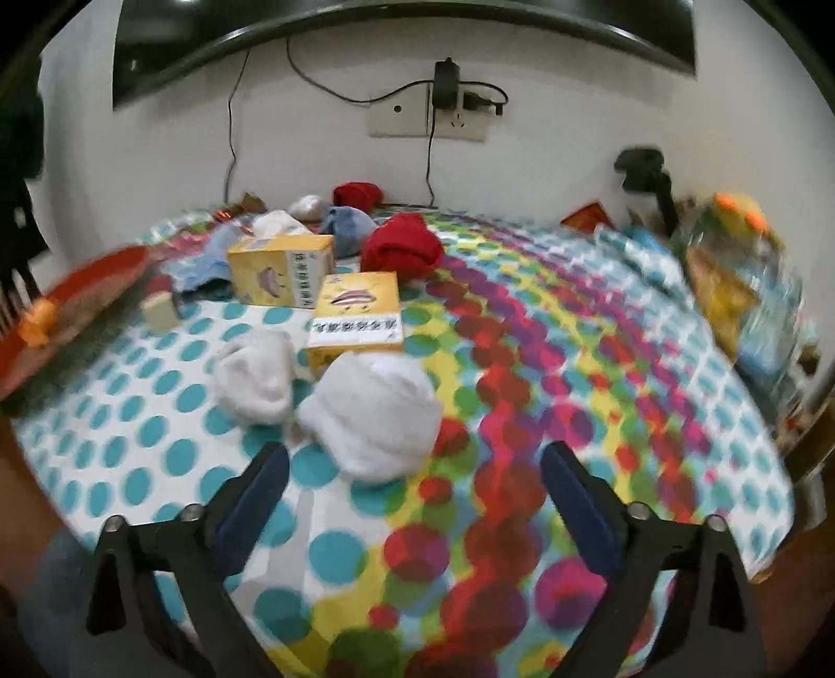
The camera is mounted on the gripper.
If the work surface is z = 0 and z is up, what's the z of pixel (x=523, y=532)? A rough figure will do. 0 in
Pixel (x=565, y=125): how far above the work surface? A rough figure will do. 6 in
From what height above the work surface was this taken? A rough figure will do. 5 in
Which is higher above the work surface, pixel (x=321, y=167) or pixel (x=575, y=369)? Pixel (x=321, y=167)
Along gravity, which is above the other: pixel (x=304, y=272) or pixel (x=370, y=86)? Pixel (x=370, y=86)
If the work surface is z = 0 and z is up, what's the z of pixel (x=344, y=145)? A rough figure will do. 4 in
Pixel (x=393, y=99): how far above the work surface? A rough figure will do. 7 in
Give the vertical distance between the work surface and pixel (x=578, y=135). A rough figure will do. 6 in
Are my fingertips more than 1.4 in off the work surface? No
